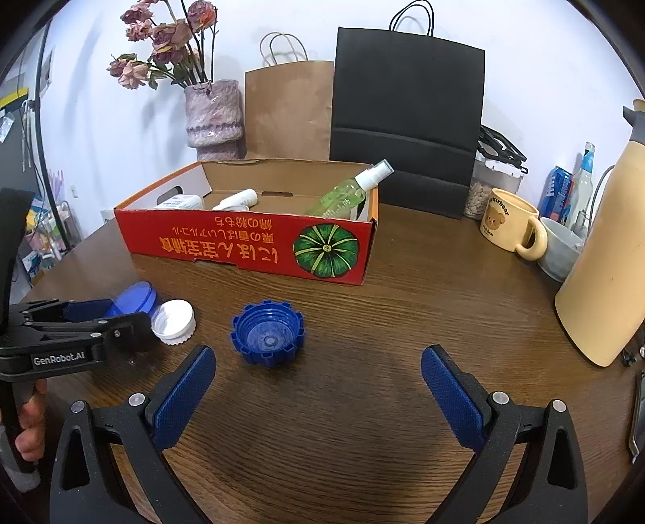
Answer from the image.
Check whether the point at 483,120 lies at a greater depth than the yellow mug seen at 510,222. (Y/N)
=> Y
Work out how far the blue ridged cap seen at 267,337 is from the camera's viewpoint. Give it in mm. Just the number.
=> 180
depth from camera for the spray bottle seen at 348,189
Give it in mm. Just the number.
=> 260
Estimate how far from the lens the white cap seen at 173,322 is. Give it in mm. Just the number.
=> 172
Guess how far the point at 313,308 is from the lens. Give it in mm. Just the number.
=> 213
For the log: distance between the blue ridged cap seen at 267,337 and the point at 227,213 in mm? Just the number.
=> 114
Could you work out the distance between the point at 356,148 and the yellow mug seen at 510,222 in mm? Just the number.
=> 276
